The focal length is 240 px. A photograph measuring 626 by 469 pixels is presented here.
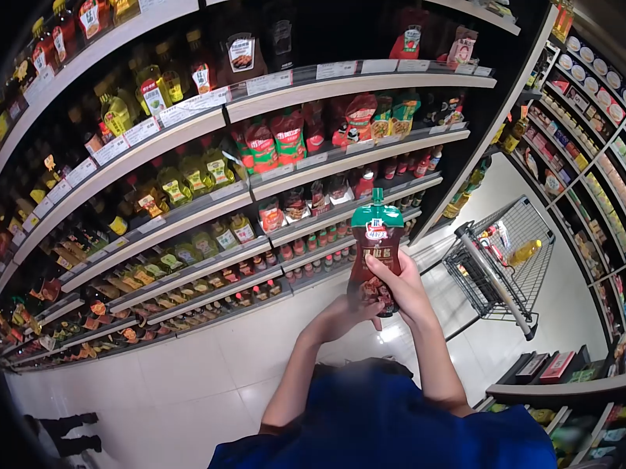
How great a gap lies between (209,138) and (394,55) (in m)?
0.50

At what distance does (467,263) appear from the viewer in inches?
39.34

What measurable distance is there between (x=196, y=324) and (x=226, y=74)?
1.54 metres

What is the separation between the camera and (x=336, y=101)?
0.61m

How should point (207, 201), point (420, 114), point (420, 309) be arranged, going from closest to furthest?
1. point (420, 309)
2. point (207, 201)
3. point (420, 114)

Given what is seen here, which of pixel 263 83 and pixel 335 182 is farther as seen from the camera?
pixel 335 182

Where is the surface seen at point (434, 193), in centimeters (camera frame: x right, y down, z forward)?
(68.3, -23.4, 123.0)

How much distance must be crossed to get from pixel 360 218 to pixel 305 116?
0.39 meters

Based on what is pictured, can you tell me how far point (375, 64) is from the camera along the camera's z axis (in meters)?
0.44

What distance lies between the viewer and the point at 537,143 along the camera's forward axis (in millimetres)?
1912

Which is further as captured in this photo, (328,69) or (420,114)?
(420,114)

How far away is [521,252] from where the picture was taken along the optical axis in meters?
1.05

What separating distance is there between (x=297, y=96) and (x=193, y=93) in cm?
25.9

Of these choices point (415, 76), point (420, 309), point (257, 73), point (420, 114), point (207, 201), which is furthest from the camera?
point (420, 114)

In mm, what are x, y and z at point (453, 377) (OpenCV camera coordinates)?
(245, 266, 324)

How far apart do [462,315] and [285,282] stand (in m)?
1.33

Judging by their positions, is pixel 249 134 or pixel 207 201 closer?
pixel 249 134

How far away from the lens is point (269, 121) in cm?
55.0

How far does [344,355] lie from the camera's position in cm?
134.1

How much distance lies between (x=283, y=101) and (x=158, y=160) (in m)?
0.33

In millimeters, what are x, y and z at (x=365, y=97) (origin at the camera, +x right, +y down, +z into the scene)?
(129, -360, 547)

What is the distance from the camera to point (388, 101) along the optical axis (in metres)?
0.61

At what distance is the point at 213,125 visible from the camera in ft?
1.36
